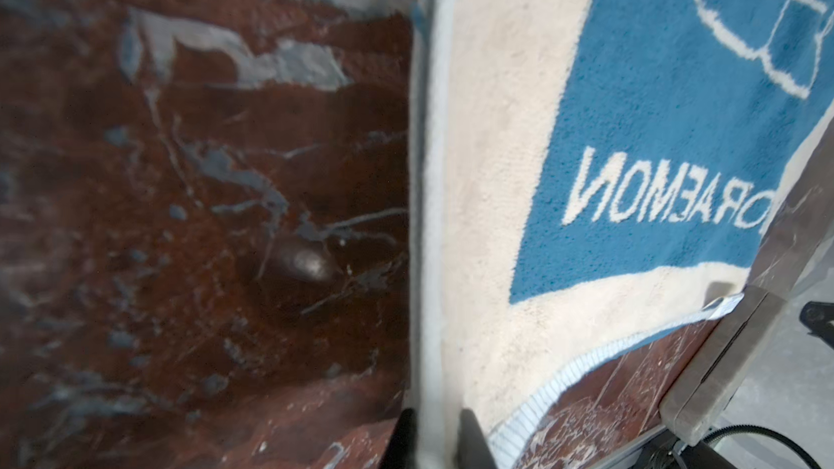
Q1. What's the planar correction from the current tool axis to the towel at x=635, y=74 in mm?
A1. Right: 63 mm, then up: 83 mm

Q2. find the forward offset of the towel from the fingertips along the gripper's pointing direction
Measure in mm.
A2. 53 mm

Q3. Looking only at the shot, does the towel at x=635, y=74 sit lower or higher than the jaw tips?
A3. Higher

